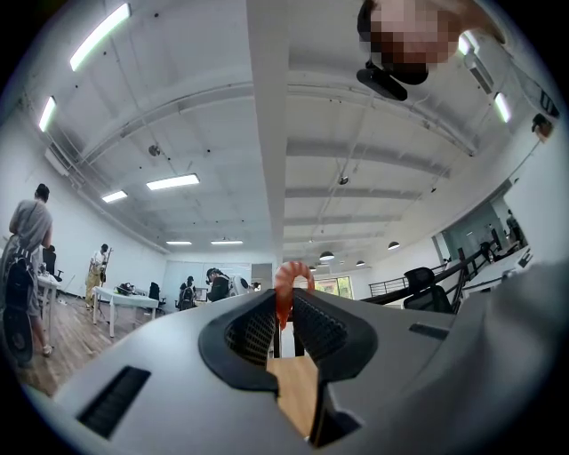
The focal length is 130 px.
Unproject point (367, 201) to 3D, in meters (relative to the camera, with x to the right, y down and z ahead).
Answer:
(2.911, -0.816, 4.121)

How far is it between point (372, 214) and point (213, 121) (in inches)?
232.87

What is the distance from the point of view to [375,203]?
167.44 inches

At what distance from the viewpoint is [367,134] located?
2115mm

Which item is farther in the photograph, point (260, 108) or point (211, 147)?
point (211, 147)

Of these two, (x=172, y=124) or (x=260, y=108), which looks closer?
(x=260, y=108)

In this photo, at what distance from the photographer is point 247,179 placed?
3142mm

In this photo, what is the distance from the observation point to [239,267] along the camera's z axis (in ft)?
16.92

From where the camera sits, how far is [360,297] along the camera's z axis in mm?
6407

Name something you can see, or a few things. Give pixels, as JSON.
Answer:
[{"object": "shrimp", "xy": [284, 288]}]

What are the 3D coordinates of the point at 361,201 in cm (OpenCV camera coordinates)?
(266.2, -80.5, 412.8)

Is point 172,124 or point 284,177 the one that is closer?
point 284,177

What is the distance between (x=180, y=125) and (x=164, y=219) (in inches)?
159.61

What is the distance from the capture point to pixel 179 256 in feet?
16.17

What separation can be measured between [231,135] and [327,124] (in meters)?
1.77

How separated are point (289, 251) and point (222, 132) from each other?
5838 millimetres

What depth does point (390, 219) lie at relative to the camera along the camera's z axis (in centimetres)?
501.4

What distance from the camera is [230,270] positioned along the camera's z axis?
5.03 m
